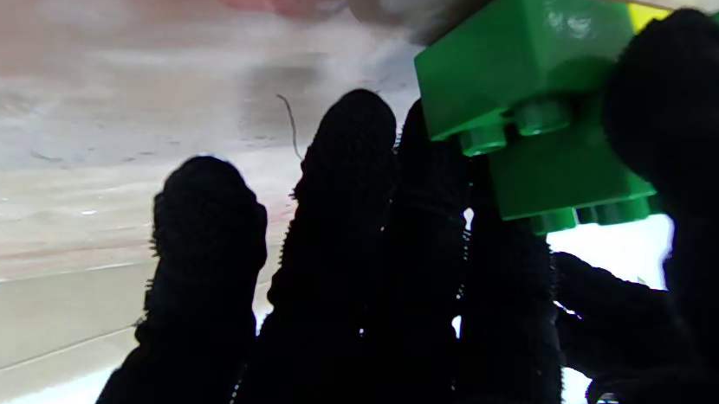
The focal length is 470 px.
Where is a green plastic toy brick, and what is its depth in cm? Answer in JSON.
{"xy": [525, 58], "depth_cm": 7.9}
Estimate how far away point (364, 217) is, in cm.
9.1
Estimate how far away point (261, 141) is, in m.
0.148
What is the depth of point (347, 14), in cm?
8.6
